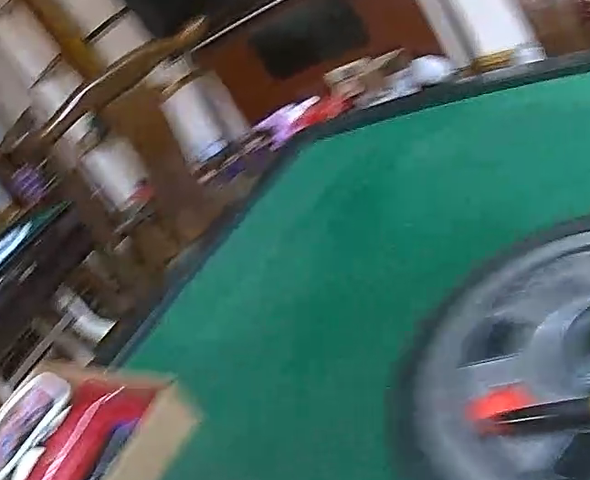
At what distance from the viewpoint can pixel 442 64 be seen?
2120 millimetres

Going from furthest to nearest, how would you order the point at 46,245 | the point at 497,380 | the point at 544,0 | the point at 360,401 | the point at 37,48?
the point at 37,48, the point at 46,245, the point at 544,0, the point at 360,401, the point at 497,380

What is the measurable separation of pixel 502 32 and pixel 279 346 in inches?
82.40

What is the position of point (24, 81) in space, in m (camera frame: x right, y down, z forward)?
(-1.574, -1.034, 3.028)

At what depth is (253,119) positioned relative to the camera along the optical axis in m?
2.74

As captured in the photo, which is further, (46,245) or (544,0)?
(46,245)

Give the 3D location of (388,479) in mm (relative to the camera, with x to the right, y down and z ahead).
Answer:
(43, 104, 229)

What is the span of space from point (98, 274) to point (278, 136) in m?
1.16

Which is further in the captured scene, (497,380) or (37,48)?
(37,48)

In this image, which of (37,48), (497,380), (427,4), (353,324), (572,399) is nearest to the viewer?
(572,399)

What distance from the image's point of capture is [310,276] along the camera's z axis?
430 millimetres

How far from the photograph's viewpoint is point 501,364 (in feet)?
0.83

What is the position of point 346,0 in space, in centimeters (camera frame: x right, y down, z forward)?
(22.2, -101.4, 219.8)

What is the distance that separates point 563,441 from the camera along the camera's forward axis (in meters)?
0.20

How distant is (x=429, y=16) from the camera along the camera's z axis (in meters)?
2.11

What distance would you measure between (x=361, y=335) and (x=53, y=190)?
344.0 cm

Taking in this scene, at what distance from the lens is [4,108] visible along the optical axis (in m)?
3.25

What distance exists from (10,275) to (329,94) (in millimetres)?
1558

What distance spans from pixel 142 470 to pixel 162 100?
83.0 cm

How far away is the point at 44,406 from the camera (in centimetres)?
38.8

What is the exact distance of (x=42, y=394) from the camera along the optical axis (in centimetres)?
40.1

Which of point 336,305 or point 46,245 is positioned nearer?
point 336,305

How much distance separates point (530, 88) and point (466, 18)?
176.8 cm
